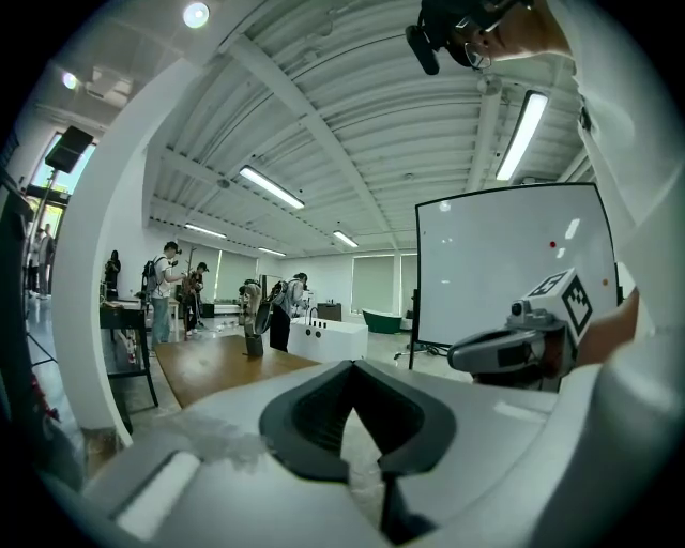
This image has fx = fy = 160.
### Give the pixel coordinates of any table.
(213, 364)

### distance from point (253, 349) to point (482, 337), in inches? Leave out the unit.
36.6

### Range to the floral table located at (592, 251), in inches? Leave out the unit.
Not in the image.

